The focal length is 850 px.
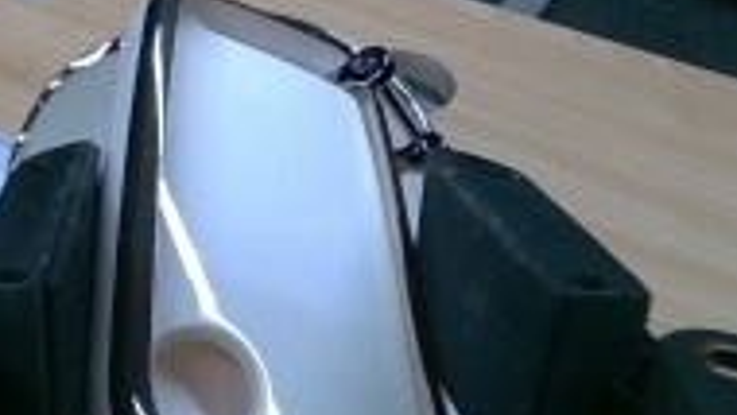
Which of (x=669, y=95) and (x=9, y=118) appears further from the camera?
(x=669, y=95)

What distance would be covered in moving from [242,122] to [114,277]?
0.03m

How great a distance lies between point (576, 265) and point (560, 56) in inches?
15.47

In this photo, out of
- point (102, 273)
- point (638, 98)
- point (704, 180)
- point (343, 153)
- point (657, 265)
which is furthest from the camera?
point (638, 98)

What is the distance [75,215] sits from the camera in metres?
0.08

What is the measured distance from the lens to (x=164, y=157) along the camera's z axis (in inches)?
4.00

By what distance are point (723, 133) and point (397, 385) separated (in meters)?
0.37

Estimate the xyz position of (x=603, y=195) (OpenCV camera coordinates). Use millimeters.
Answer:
(98, -5, 394)

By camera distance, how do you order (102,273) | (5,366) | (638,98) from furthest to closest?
1. (638,98)
2. (102,273)
3. (5,366)

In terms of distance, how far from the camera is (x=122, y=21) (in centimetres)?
43.9

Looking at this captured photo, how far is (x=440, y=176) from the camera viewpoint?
101 millimetres

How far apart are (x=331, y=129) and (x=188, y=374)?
47mm

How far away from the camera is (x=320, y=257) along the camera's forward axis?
0.10 metres

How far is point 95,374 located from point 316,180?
4.1 centimetres

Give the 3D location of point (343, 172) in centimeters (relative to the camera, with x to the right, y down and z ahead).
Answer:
(-0.4, -0.5, 11.7)

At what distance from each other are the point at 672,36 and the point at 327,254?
1.68m

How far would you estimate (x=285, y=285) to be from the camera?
0.10m

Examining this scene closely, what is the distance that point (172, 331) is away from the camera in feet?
0.29

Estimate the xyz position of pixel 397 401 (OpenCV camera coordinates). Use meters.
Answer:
(0.003, 0.021, 0.096)

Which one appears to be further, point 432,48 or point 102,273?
point 432,48

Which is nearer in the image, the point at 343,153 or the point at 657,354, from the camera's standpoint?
the point at 657,354

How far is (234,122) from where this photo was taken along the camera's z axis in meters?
0.11

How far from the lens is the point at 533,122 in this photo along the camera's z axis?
422 millimetres
